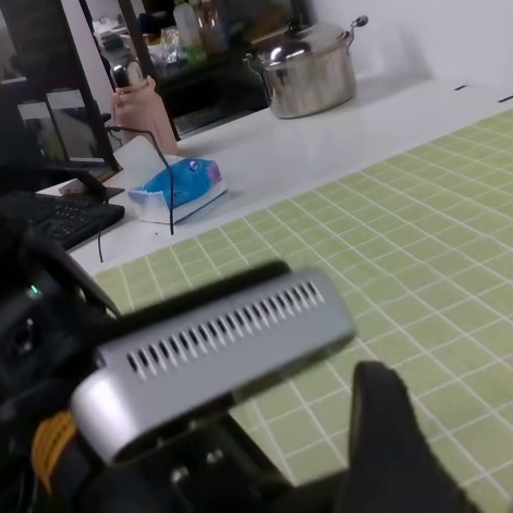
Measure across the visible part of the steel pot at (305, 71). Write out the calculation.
Actual size: about 18.8 cm
Edge pixels: (305, 30), (316, 112)
Size in pixels = sqrt((316 - 305)^2 + (112 - 30)^2) = 83 px
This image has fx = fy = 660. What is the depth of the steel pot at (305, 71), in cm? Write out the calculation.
Depth = focal length * actual size / size in pixels = 660 * 18.8 / 83 = 149.5 cm
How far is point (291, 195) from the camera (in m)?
1.037
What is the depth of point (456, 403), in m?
0.523
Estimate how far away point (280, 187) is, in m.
1.093
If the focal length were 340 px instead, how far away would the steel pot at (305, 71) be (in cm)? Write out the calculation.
Depth = focal length * actual size / size in pixels = 340 * 18.8 / 83 = 77.0 cm
